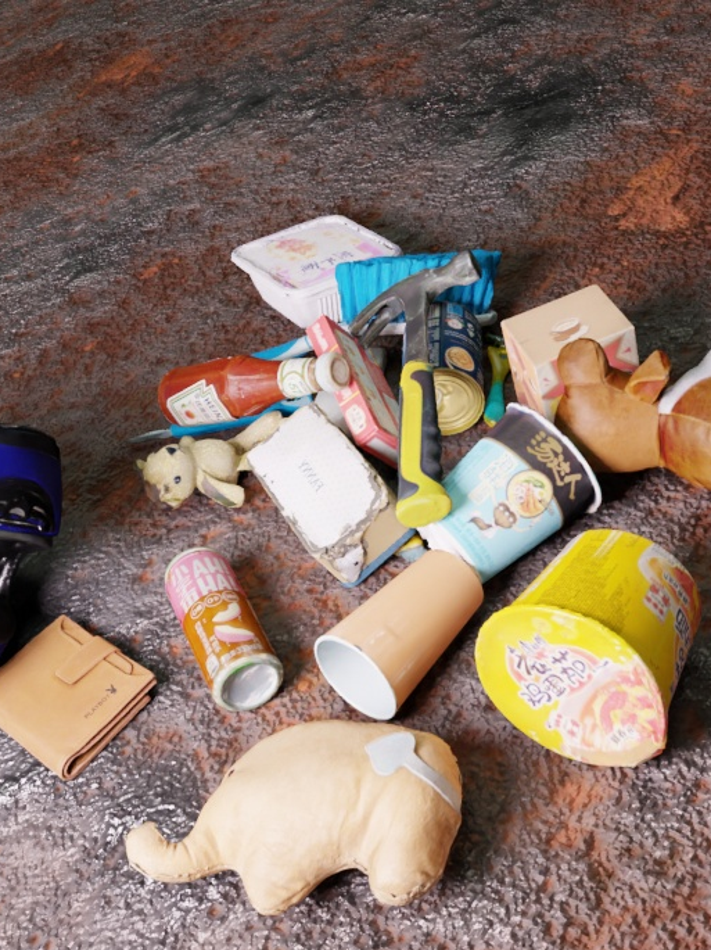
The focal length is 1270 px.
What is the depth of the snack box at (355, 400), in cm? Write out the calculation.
Endpoints: (327, 317), (391, 466)
Physical size ≈ 14.7 cm
Apparent size = √((391 - 327)² + (466 - 317)²) = 162 px
Depth = focal length · physical size / apparent size = 1270 · 14.7 / 162 = 115.2 cm
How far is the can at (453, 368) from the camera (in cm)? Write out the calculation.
Endpoints: (445, 301), (461, 433)
Physical size ≈ 12.2 cm
Apparent size = √((461 - 445)² + (433 - 301)²) = 133 px
Depth = focal length · physical size / apparent size = 1270 · 12.2 / 133 = 116.5 cm
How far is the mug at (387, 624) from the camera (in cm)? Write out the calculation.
Endpoints: (453, 554), (340, 696)
Physical size ≈ 13.7 cm
Apparent size = √((453 - 340)² + (696 - 554)²) = 181 px
Depth = focal length · physical size / apparent size = 1270 · 13.7 / 181 = 96.1 cm
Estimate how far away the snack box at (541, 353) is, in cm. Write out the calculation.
Endpoints: (512, 375), (634, 327)
Physical size ≈ 11.4 cm
Apparent size = √((634 - 512)² + (375 - 327)²) = 131 px
Depth = focal length · physical size / apparent size = 1270 · 11.4 / 131 = 110.5 cm
